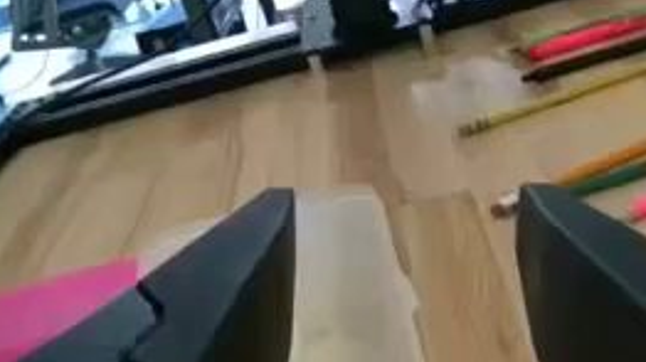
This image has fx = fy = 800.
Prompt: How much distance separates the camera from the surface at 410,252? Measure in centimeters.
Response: 44.1 centimeters

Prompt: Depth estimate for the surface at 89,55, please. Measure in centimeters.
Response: 352.3 centimeters

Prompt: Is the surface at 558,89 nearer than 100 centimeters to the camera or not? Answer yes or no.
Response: yes

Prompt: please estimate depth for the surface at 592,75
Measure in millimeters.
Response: 567 millimeters

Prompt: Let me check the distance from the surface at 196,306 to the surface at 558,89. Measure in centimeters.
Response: 52.3 centimeters

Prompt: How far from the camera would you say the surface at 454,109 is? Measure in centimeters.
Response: 58.3 centimeters

